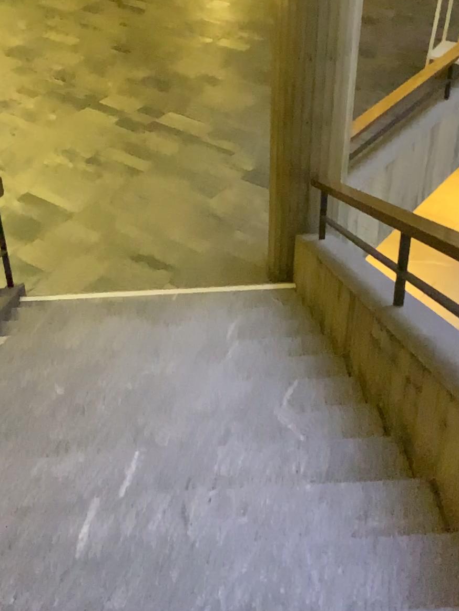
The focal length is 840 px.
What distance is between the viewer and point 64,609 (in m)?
2.26

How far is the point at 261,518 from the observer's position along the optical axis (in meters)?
2.72

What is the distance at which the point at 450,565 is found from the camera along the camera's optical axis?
2411 mm

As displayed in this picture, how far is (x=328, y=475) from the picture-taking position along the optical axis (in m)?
3.03

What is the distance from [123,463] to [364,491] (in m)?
0.88

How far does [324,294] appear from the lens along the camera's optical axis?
4553 mm

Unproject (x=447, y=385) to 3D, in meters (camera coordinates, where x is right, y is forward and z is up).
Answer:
(0.68, 2.67, -0.25)

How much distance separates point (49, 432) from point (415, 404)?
148 cm

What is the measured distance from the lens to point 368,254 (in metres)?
4.22

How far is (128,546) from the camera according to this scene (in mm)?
2552

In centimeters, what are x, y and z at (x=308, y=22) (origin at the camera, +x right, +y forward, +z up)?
(46, 474, 164)

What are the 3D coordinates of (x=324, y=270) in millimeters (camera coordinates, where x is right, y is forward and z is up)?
(516, 4533, 190)

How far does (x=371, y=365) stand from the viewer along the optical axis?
3.64 m

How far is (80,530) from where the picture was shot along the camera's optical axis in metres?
2.65
